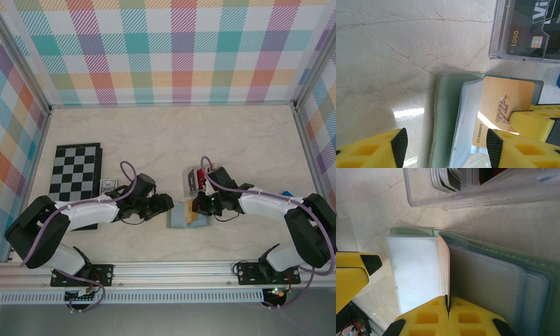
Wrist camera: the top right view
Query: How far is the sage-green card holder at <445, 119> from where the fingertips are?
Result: approximately 1.3 inches
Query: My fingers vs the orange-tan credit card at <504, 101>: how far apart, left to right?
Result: 2.5 inches to the right
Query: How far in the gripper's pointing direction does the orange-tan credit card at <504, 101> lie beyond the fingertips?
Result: approximately 2.3 inches
